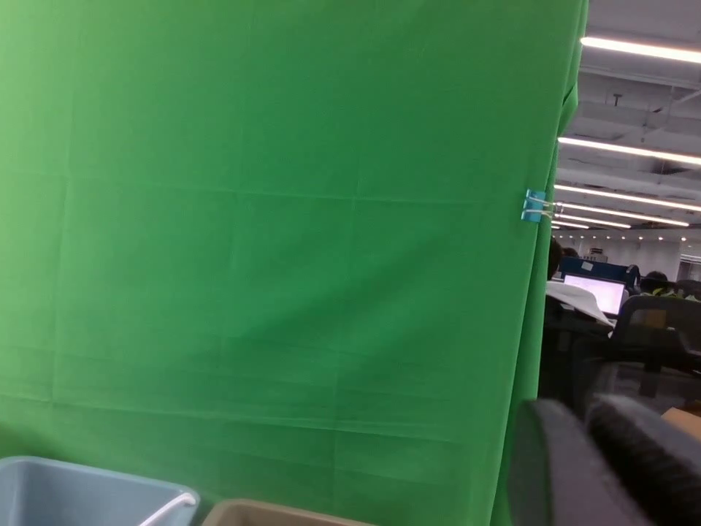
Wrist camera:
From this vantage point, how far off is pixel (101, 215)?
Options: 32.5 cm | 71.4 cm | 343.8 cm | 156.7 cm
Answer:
71.4 cm
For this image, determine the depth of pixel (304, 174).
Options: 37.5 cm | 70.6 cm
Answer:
70.6 cm
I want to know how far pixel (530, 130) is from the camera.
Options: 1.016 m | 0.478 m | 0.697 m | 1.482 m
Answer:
0.697 m
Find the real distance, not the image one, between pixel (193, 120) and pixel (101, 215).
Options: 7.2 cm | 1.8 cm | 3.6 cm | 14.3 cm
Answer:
14.3 cm
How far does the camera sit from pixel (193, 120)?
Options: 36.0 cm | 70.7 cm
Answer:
70.7 cm
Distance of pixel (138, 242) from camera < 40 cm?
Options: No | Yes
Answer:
No
